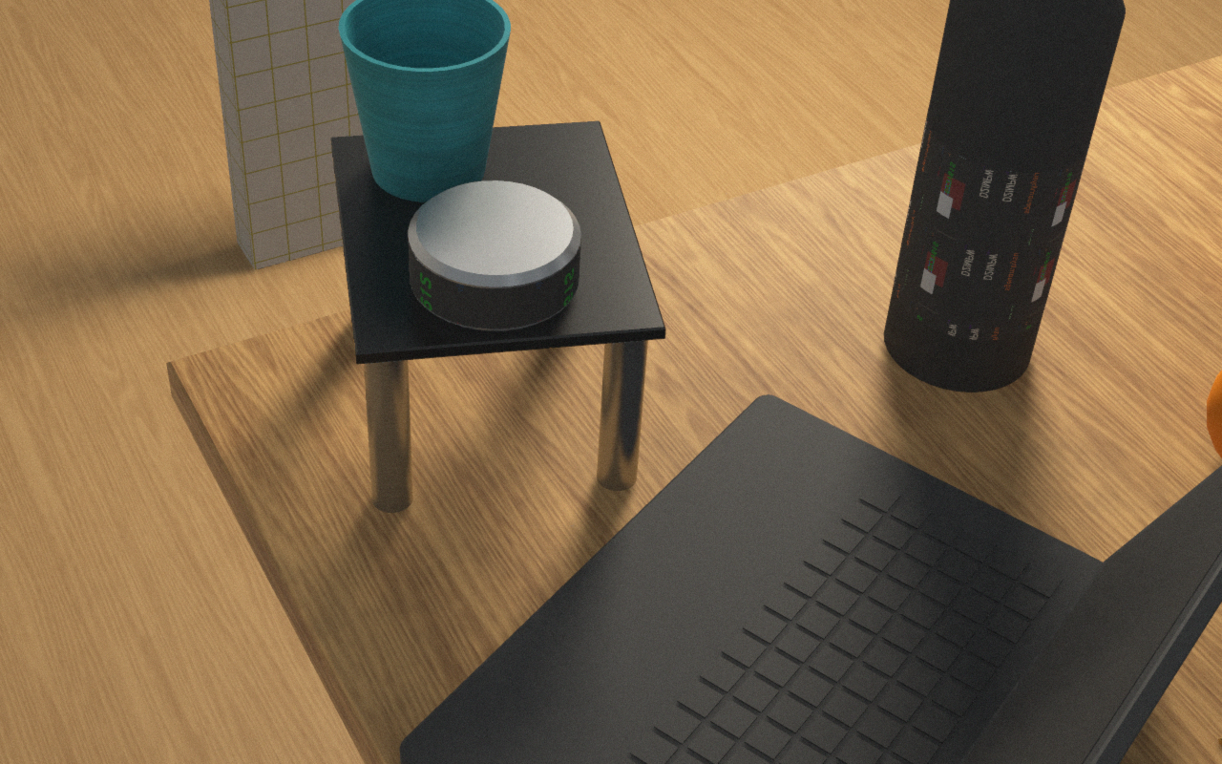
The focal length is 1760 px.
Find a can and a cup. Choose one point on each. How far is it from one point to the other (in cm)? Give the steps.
Can: pixel (494, 255), depth: about 84.5 cm
Cup: pixel (425, 106), depth: about 88.2 cm
Gap in the image plane: about 8.6 cm
Depth gap = 88.2 - 84.5 = 3.7 cm
Distance = sqrt(gap in the image plane^2 + depth gap^2) = sqrt(8.6^2 + 3.7^2) = 9.4 cm
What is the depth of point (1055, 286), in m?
1.101
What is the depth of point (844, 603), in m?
0.879
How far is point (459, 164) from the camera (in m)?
0.920
